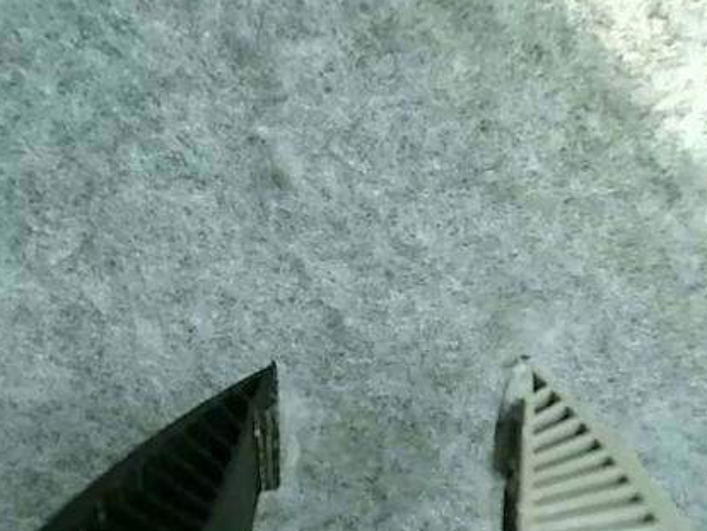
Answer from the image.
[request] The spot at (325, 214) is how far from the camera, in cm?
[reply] 14.5 centimetres
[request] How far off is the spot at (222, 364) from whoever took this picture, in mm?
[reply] 154 millimetres
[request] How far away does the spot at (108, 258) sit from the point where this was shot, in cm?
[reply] 14.5 centimetres
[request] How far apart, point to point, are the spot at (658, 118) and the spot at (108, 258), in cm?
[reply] 10.5 centimetres
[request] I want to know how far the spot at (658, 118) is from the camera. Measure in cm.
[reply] 14.4 centimetres
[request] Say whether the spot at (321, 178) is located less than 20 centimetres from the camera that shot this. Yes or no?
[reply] Yes
